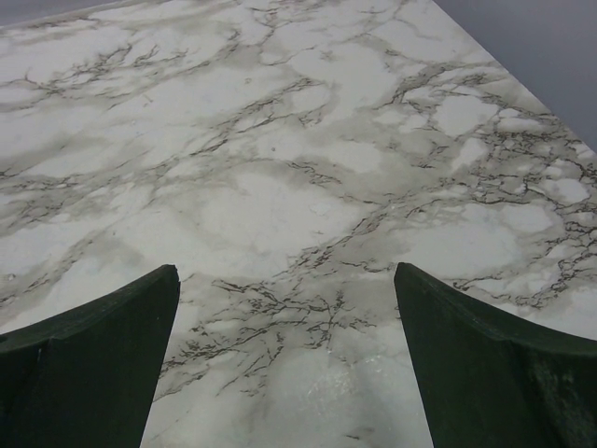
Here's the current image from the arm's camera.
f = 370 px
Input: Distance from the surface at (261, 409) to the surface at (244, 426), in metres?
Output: about 0.011 metres
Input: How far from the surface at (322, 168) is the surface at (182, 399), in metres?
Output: about 0.173 metres
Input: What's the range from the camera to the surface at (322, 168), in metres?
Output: about 0.270 metres
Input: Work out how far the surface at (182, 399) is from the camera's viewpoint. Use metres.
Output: about 0.190 metres
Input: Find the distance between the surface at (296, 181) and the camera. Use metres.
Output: about 0.264 metres
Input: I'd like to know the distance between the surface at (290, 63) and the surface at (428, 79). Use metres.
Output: about 0.125 metres
